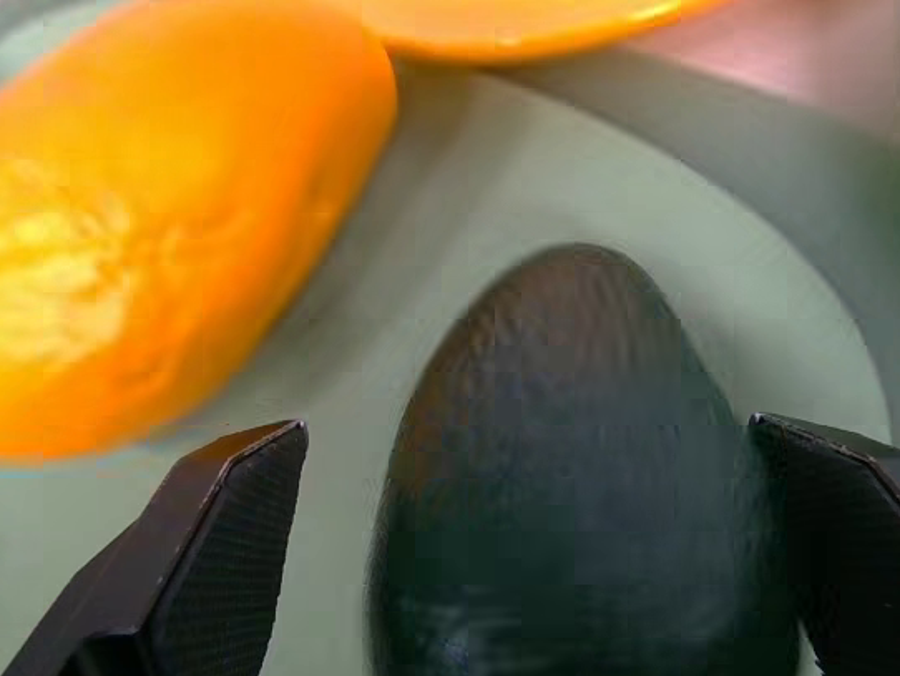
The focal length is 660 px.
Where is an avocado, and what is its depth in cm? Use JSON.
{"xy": [580, 618], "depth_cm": 6.9}
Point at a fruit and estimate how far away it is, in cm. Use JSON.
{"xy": [148, 191], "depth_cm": 9.6}
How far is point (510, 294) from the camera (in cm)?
9.8
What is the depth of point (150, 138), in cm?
9.7
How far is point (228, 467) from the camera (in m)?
0.07
